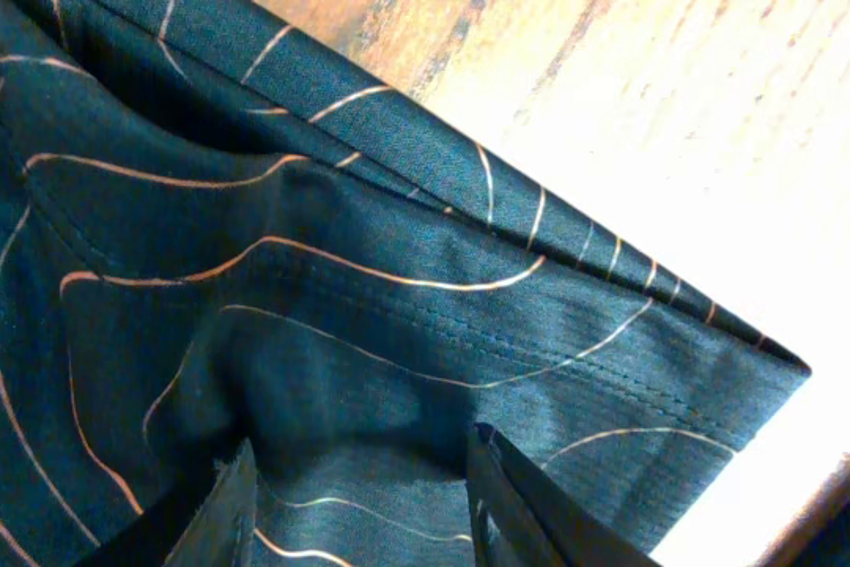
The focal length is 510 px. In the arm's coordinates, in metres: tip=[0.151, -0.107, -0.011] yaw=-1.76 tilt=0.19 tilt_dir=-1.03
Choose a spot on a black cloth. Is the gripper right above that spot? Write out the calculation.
Black cloth: pixel (202, 259)
Where the gripper would land: (353, 456)
Gap right in the picture: about -0.025 m
Gap up in the picture: about 0.039 m
Picture right, in the arm's axes = (cos(yaw), sin(yaw)) = (cos(-1.76), sin(-1.76)) = (-0.188, -0.982)
Picture up, in the arm's axes = (-sin(yaw), cos(yaw)) = (0.982, -0.188)
Move = gap right * picture right + gap up * picture up = -0.025 * (-0.188, -0.982) + 0.039 * (0.982, -0.188) = (0.043, 0.017) m
Goal = tip + move = (0.151, -0.107) + (0.043, 0.017) = (0.194, -0.090) m
Distance to move = sqrt(0.043^2 + 0.017^2) = 0.046 m
Lined up (within 0.02 m)? 0.046 >= 0.02, so no
